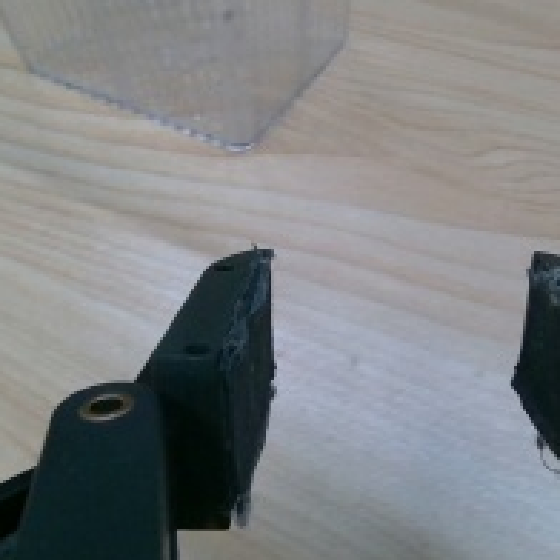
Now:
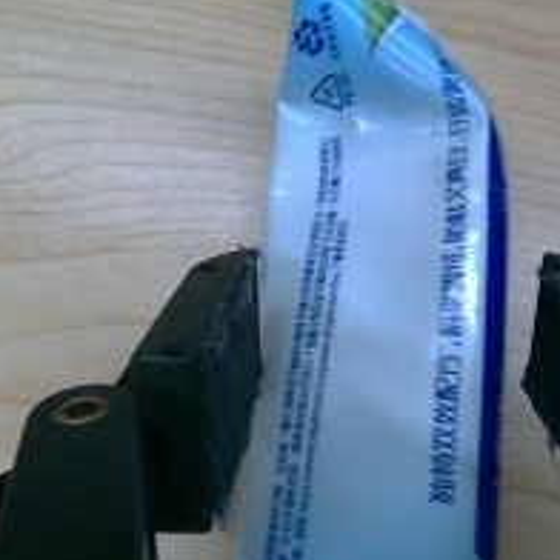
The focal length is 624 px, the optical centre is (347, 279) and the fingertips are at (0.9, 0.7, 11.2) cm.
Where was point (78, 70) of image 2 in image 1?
[551, 137]
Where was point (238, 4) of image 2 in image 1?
out of view
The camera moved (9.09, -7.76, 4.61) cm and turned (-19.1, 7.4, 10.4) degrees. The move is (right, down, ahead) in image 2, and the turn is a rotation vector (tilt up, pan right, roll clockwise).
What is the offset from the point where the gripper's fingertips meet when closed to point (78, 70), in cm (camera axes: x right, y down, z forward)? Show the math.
In image 1: (551, 137)
Lens distortion: small
Without the rotation = (551, 137) rotated by (19.1, -7.4, -10.4) degrees = (437, -133)
Shift in x = 437 - 78 = 359 px
Pixels from centre = 437 - 347 = 90 px
Depth = (focal length * move right - pixels from centre * move ahead) / shift = (624 * 9.09 - 90 * 4.61) / 359 = (5672.16 - 414.9) / 359 = 5257.26 / 359 = 14.6 cm
Right of the camera = (x - centre x) * depth / focal length = (78 - 347) * 14.6 / 624 = -6.3 cm
Down from the camera = (y - centre y) * depth / focal length = (70 - 279) * 14.6 / 624 = -4.9 cm
Offset = (right, down, depth) - fingertips = (-6.3, -4.9, 14.6) - (0.9, 0.7, 11.2) = (-7.2, -5.6, 3.4) cm
Between the fingers? no
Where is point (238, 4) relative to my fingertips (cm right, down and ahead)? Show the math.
In image 1: out of view, so can't triangulate
Depth by eye ≈ 15.3 cm
Right of the camera = (x - centre x) * depth / focal length = (238 - 347) * 15.3 / 624 = -2.7 cm
Down from the camera = (y - centre y) * depth / focal length = (4 - 279) * 15.3 / 624 = -6.7 cm
Offset = (right, down, depth) - fingertips = (-2.7, -6.7, 15.3) - (0.9, 0.7, 11.2) = (-3.6, -7.4, 4.1) cm
Between the fingers? no
